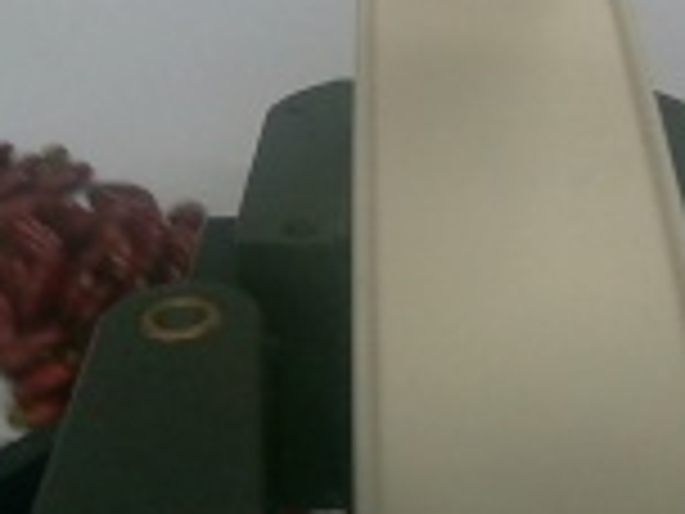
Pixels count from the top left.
So how far away from us is the brush located at (511, 313) in this picture in centimetres? No need to be exact. Answer in a sentence.
In this image, the depth of the brush located at (511, 313) is roughly 7 centimeters.

Can you tell how far the spot at (74, 56) is from the camera in centimetres? No need to be exact. Answer in a sentence.
The camera is separated from the spot at (74, 56) by 25 centimeters.

What distance separates the spot at (597, 507) from the camera in centimetres? No need to be exact. Answer in a sentence.
Measured from the camera, the spot at (597, 507) is 6 centimeters away.

Give the depth of the spot at (119, 498) relative to the camera. Use centimetres. No need to be exact. Answer in a sentence.
In camera coordinates, the spot at (119, 498) has a depth of 6 centimeters.

How far from the brush located at (511, 313) is the spot at (74, 56) in centimetres? No need to be exact. Answer in a sentence.
The vector from the spot at (74, 56) to the brush located at (511, 313) has a length of 21 centimeters.

